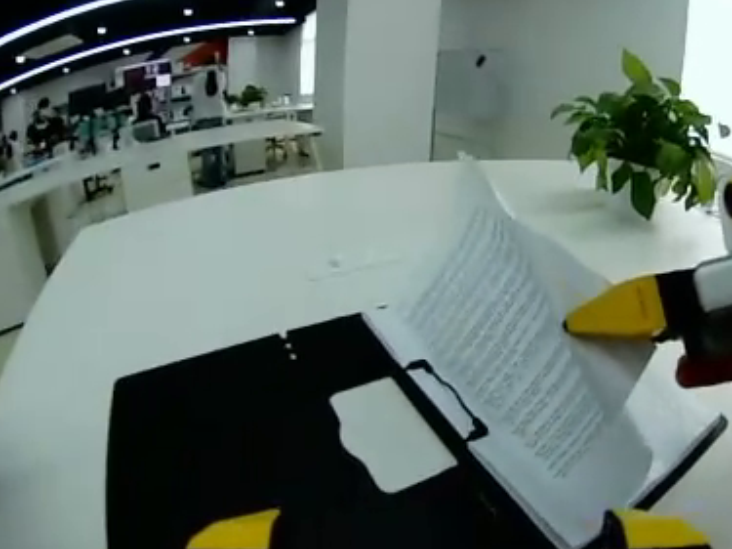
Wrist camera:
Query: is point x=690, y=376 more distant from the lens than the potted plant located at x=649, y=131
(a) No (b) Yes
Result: a
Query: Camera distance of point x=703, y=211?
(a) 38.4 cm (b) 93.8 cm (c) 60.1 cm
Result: b
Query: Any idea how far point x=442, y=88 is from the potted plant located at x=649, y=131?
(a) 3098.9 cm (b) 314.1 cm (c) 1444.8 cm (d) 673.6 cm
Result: b
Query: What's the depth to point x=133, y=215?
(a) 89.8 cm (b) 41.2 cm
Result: a
